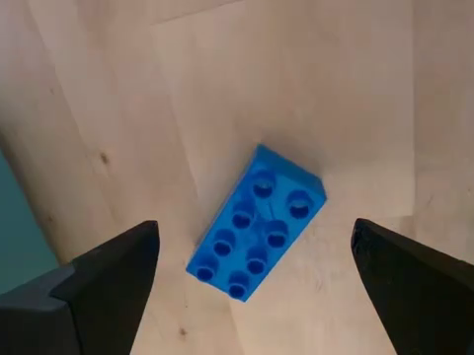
**Could you tell me the width of the blue brick? [cm] Roughly is fine. Leave out the unit.**
3

**Report the depth value at the blue brick. [cm] Roughly is fine. Leave out the unit.**
14

